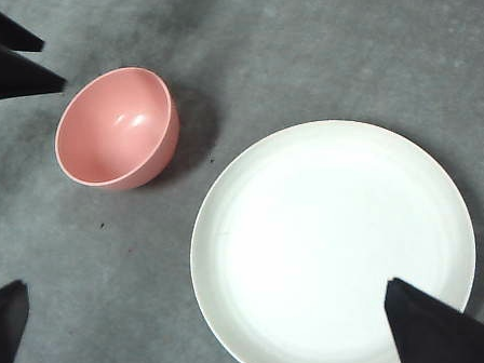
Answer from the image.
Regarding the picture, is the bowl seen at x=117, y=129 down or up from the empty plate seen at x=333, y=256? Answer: up
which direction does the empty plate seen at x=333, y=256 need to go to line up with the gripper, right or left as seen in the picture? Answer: left
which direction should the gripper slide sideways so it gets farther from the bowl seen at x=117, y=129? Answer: right
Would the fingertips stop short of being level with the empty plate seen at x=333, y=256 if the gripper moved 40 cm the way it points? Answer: no
